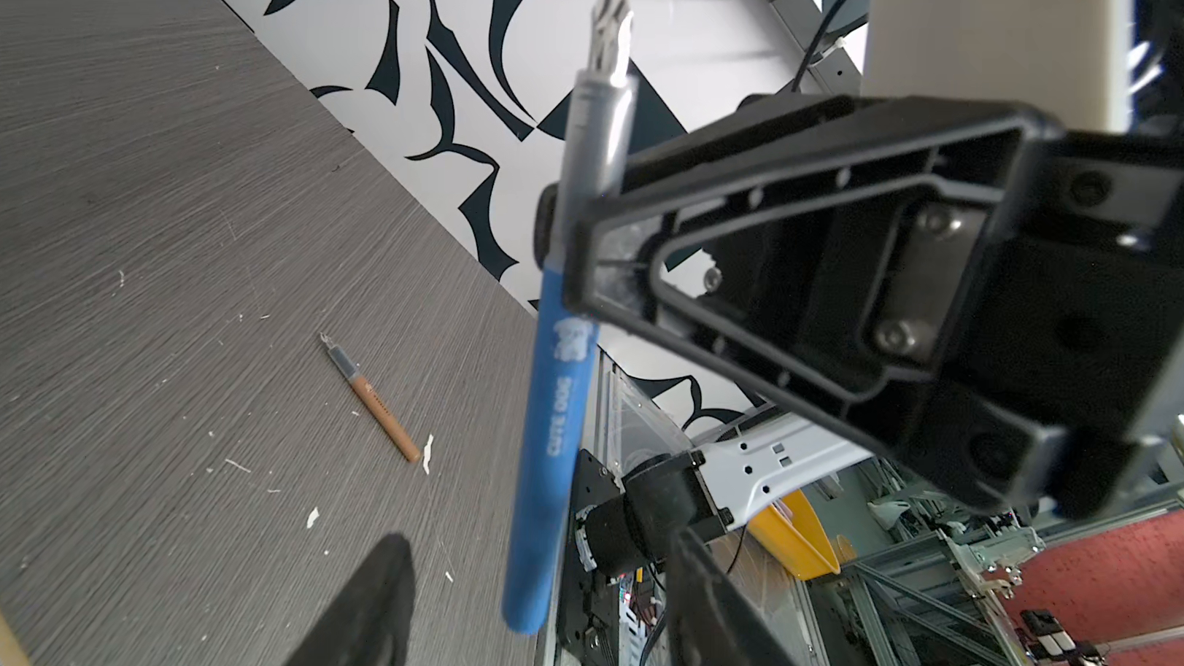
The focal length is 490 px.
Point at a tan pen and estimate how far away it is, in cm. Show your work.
Position in the image: (342, 361)
Endpoints: (321, 333), (417, 461)
Size in the image = √((417 − 321)² + (461 − 333)²) = 160 px
Real size ≈ 12.7 cm
Distance from the camera = focal length × real size ÷ size in the image = 490 × 12.7 ÷ 160 = 38.9 cm
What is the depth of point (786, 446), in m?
0.406
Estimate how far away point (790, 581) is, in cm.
80.8
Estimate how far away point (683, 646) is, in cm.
8.7
